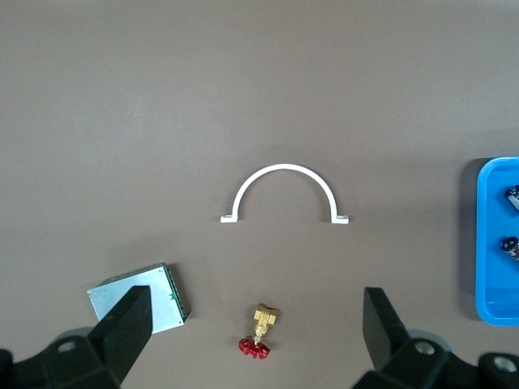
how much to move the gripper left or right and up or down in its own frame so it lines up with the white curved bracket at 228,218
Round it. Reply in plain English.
The alignment correction needed for the white curved bracket at 228,218 in the gripper frame is 7 centimetres to the left and 5 centimetres down.
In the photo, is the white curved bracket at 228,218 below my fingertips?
No.
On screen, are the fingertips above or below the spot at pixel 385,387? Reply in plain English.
In the camera image, the fingertips are above the spot at pixel 385,387.
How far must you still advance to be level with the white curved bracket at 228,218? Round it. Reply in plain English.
The axial distance from the jaws to the white curved bracket at 228,218 is 39 centimetres.
